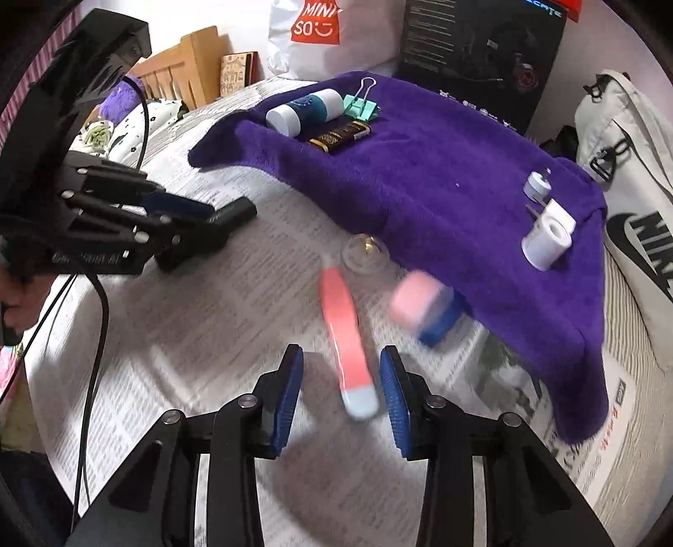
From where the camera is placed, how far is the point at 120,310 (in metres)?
0.129

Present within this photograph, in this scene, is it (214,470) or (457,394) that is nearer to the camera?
(214,470)

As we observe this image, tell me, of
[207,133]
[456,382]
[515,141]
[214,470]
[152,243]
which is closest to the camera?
[214,470]

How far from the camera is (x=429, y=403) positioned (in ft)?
0.249

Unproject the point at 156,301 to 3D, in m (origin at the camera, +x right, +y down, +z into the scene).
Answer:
(-0.120, 0.010, 0.136)

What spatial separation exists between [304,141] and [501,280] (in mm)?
199

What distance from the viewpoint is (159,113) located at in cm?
72.3

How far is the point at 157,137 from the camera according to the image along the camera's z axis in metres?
0.260

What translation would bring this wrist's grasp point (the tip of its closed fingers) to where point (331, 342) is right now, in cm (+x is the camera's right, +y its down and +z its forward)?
(-0.6, -0.8, 0.2)

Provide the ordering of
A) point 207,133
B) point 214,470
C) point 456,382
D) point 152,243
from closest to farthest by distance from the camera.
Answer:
1. point 214,470
2. point 152,243
3. point 456,382
4. point 207,133

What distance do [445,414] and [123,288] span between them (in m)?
0.205

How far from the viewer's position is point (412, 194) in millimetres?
179

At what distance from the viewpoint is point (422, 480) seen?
0.312 feet

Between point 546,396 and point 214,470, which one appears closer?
point 214,470

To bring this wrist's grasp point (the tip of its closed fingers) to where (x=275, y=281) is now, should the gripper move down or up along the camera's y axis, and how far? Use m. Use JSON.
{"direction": "up", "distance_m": 0.039}

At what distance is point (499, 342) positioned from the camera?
0.130 metres

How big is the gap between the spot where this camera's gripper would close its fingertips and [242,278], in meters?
0.077

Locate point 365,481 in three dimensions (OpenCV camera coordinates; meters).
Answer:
(0.011, 0.091, 0.095)

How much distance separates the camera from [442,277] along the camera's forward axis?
0.439 feet

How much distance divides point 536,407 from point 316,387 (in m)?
0.131

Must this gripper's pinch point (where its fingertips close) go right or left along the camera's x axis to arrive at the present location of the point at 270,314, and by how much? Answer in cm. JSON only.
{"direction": "left", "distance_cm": 4.0}

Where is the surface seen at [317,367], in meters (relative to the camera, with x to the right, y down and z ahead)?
(-0.012, 0.040, 0.124)

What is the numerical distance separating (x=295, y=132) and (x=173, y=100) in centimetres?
119.8

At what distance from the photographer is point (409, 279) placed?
125mm

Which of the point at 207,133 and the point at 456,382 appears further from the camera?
the point at 207,133

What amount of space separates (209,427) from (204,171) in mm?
224

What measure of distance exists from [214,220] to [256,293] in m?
0.063
